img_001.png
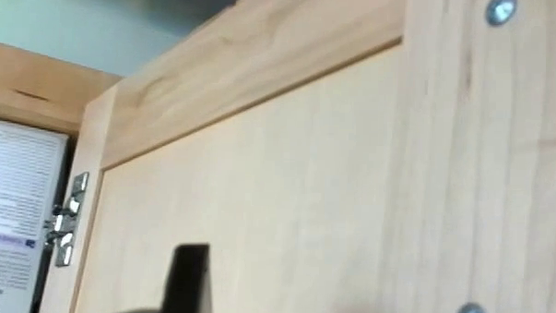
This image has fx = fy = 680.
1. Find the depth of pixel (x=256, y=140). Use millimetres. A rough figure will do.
252
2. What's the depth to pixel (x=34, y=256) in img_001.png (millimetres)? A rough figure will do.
462
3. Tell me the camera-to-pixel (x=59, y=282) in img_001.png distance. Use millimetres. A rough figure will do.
407
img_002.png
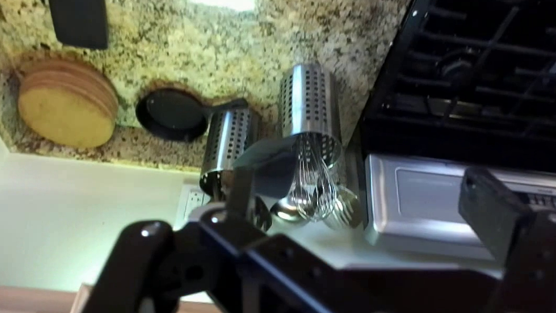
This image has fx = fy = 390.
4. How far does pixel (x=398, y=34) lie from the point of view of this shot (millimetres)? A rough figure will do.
698
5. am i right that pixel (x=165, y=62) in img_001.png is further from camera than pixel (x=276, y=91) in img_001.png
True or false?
True.
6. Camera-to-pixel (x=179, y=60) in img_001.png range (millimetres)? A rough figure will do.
332
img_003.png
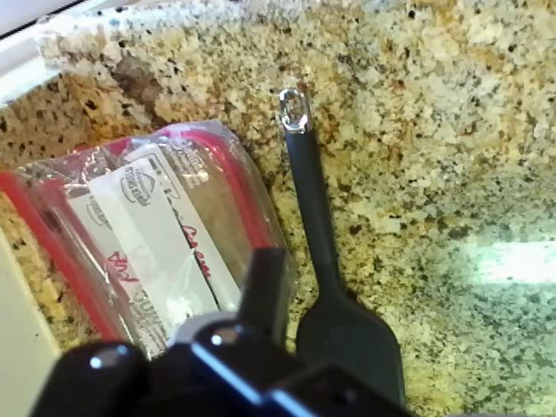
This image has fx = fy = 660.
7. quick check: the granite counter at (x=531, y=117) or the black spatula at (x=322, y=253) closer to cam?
granite counter
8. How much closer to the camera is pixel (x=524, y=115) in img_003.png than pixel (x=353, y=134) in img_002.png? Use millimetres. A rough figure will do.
495
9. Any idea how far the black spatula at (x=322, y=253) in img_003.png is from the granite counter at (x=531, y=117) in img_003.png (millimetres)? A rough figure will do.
186
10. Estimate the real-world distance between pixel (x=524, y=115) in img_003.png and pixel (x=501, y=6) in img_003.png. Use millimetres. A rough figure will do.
74
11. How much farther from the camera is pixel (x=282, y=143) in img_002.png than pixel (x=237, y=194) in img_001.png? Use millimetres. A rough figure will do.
379
